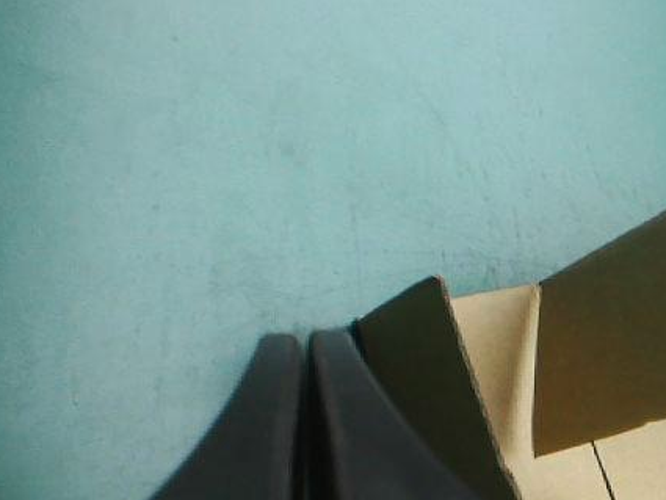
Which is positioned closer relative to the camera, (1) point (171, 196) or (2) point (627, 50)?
(1) point (171, 196)

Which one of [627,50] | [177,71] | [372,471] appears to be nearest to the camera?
[372,471]

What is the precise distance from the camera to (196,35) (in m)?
0.35

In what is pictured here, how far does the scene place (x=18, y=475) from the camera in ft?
0.86

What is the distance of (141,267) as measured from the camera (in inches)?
11.93

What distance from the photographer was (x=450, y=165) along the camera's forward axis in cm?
39.0

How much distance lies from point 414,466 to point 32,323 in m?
0.23

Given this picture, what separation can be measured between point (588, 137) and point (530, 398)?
0.17m

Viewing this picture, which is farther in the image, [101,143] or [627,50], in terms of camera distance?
[627,50]

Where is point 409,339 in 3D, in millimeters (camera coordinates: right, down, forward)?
(28, 33, 293)

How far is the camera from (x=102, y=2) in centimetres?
33.0

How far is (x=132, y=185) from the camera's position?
0.31 metres

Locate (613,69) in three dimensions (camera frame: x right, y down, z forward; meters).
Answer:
(0.169, -0.109, 0.470)

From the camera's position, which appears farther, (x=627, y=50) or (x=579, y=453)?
(x=627, y=50)

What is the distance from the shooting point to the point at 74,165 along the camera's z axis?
30.3 cm

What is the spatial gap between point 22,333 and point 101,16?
141 millimetres

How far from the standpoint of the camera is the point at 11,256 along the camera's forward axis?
11.11 inches

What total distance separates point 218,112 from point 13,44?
0.291ft

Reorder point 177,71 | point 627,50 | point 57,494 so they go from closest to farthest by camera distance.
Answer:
point 57,494 < point 177,71 < point 627,50

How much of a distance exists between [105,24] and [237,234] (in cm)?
10.9

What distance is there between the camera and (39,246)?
0.29m

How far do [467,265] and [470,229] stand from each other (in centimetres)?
1.9

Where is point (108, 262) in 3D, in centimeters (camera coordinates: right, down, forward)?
(-8.6, 0.5, 29.7)
